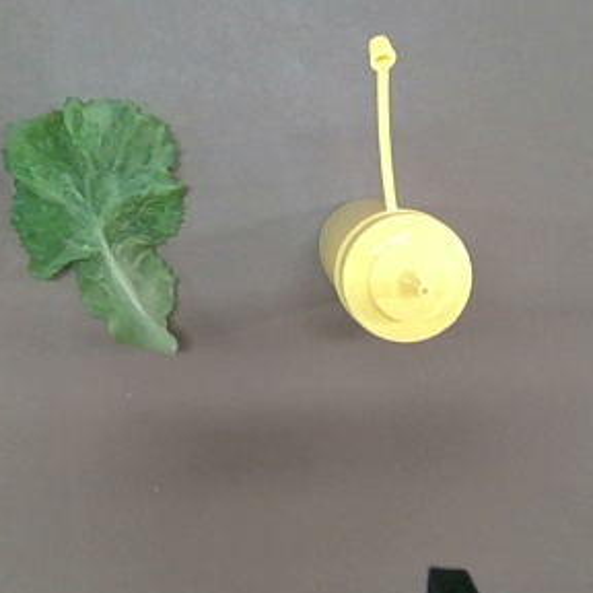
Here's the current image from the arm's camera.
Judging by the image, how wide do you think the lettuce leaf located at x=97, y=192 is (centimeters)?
11.2

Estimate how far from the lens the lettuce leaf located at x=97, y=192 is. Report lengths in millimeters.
519

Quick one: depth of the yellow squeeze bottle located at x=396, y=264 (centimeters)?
36.5

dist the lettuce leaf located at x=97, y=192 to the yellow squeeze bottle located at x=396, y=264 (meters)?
0.233

